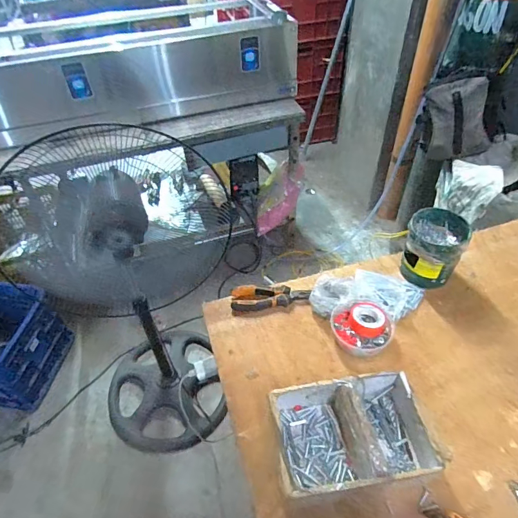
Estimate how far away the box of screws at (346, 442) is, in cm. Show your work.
Opposite edges: (279, 463), (430, 435)
Physical span: about 22.9 cm
Span in pixels = sqrt((430 - 279)^2 + (463 - 435)^2) = 154 px
Focal length: about 390 px
Depth = focal length * physical span / span in pixels = 390 * 22.9 / 154 = 58.0 cm
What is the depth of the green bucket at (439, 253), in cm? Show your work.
Opposite edges: (449, 211), (413, 284)
Physical span: about 17.2 cm
Span in pixels = sqrt((449 - 413)^2 + (284 - 211)^2) = 81 px
Depth = focal length * physical span / span in pixels = 390 * 17.2 / 81 = 82.8 cm
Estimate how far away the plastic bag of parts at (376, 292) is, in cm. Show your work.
Opposite edges: (311, 291), (423, 297)
Physical span: about 23.0 cm
Span in pixels = sqrt((423 - 311)^2 + (297 - 291)^2) = 112 px
Depth = focal length * physical span / span in pixels = 390 * 23.0 / 112 = 80.1 cm
